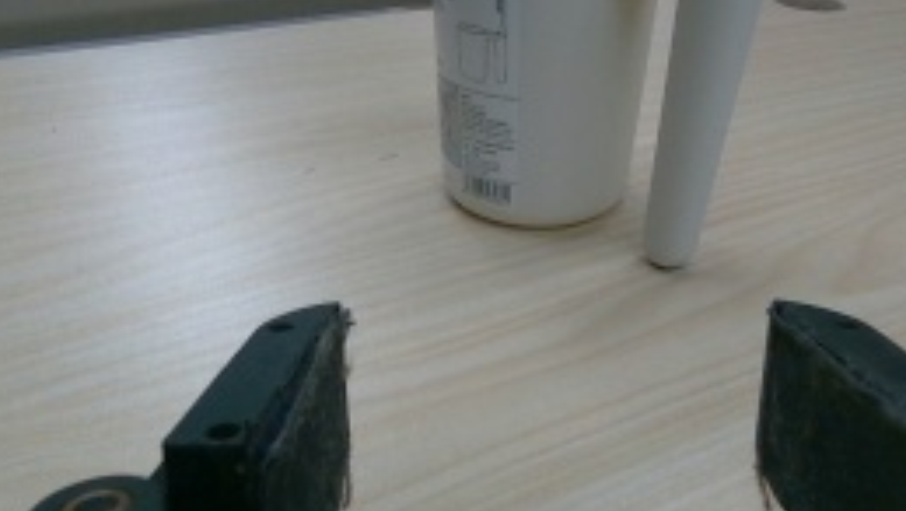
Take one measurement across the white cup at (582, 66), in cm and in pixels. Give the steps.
Real size ≈ 9.3 cm
Endpoints: (440, 30), (731, 105)
Size in the image = √((731 - 440)² + (105 - 30)²) = 301 px
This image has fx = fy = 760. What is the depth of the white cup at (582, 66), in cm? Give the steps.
Depth = focal length · real size / size in the image = 760 · 9.3 / 301 = 23.5 cm
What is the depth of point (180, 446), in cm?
6.8
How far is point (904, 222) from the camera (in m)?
0.28
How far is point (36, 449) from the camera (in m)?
0.18
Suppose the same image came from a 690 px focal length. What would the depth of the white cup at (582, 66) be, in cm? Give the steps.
Depth = focal length · real size / size in the image = 690 · 9.3 / 301 = 21.3 cm
